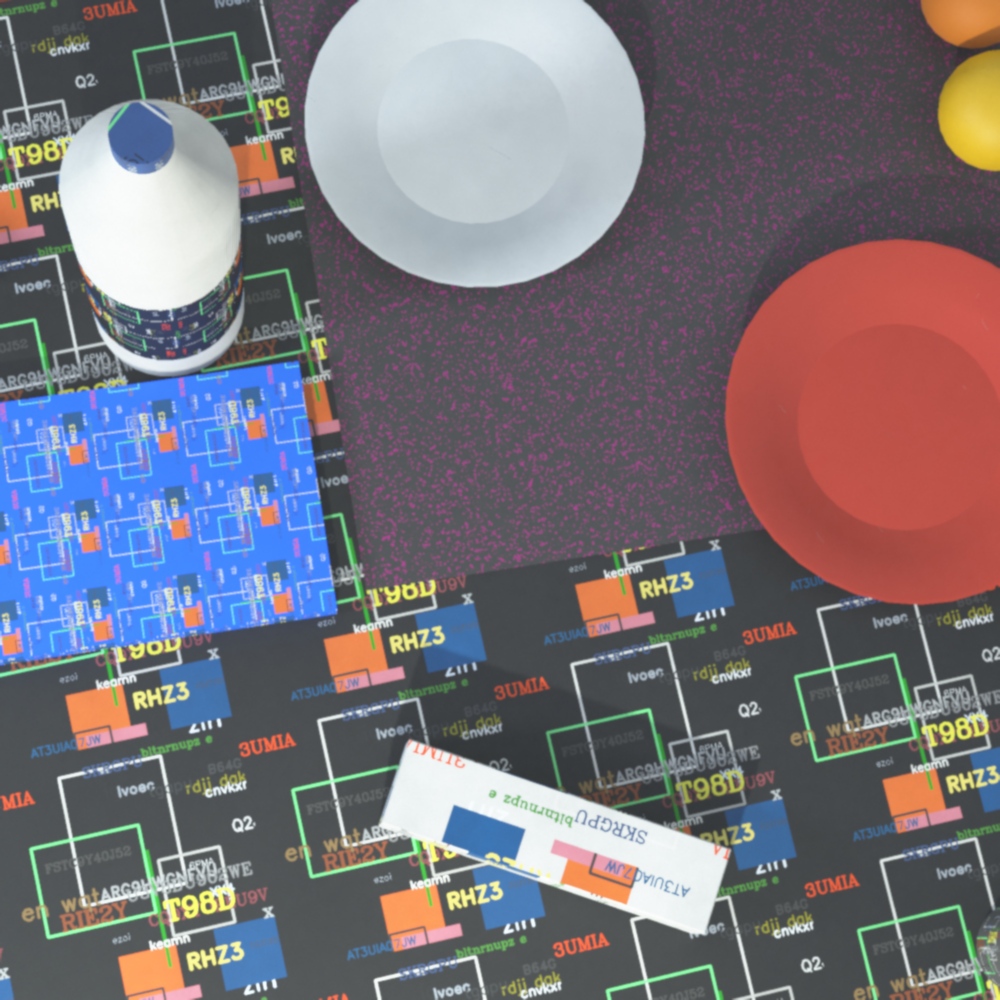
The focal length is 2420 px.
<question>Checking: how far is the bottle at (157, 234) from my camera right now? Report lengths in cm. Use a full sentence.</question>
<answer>From where the picture was taken, the bottle at (157, 234) is about 117 cm away.</answer>
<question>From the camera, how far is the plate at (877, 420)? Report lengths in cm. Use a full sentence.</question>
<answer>The range from the camera to the plate at (877, 420) is 145 cm.</answer>
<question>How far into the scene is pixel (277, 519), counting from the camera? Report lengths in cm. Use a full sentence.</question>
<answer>The camera depth at pixel (277, 519) is 139 cm.</answer>
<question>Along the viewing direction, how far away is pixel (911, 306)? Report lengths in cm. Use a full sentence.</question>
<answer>The distance between the lens and pixel (911, 306) is 146 cm.</answer>
